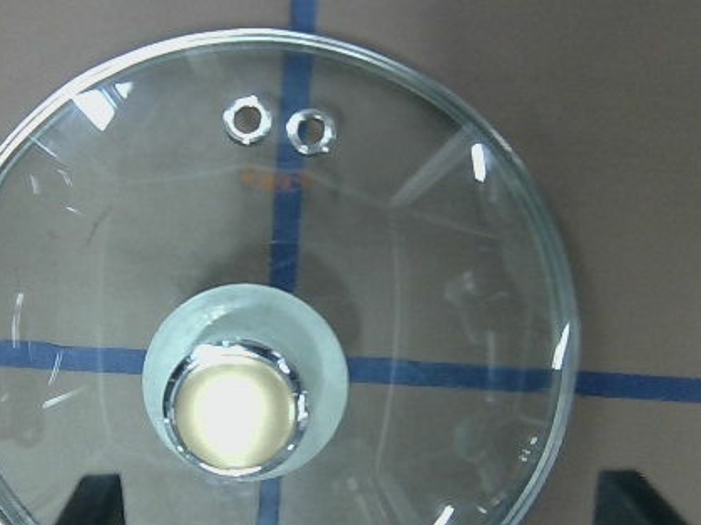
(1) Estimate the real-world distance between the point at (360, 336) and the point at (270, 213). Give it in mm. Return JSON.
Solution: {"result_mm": 57}
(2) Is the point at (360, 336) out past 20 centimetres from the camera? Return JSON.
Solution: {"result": true}
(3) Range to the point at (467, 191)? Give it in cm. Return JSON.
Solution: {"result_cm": 28.5}
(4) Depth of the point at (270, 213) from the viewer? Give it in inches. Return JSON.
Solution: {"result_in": 11.2}
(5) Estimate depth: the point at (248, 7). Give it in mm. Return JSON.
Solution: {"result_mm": 270}
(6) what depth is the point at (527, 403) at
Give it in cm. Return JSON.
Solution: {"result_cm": 30.0}
